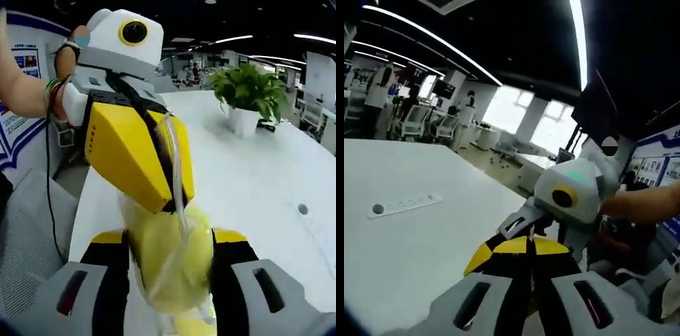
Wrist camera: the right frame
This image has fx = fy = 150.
Between the surface at [541, 160] and the surface at [573, 84], the one closer to the camera is the surface at [541, 160].
The scene depth at the surface at [496, 94] is five hundred fifty-six centimetres.
Depth-wise, of the surface at [457, 87] and the surface at [597, 73], the nearer is the surface at [597, 73].
The depth of the surface at [519, 82] is four hundred fifty-one centimetres.
Seen from the camera, the surface at [501, 194] lies at a depth of seventy-seven centimetres.
